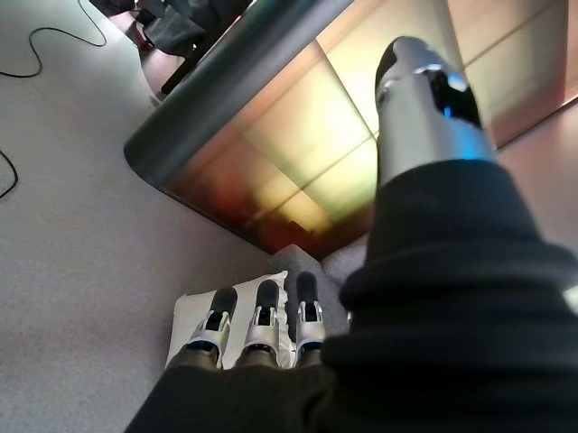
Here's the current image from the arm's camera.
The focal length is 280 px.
The range from the camera to the point at column 241, row 331 is 708 millimeters.
Measured point to point, the point at column 241, row 331 and the point at column 358, row 262 are 568 millimeters apart.
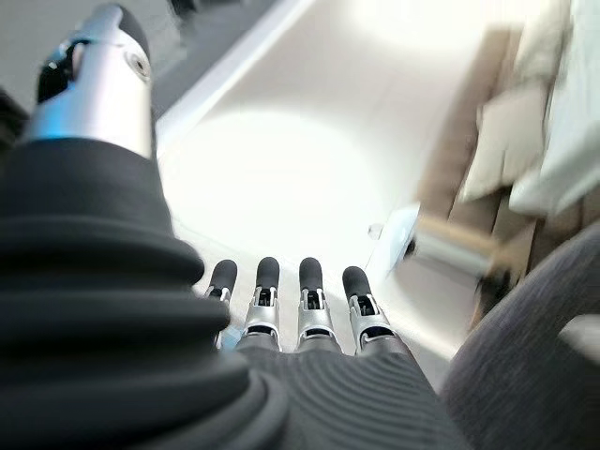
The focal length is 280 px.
The range from the camera to the point at column 479, row 406 is 343 millimeters.
Measured point to point, the point at column 394, row 295 and the point at column 489, row 345 are 1166 millimeters apart.
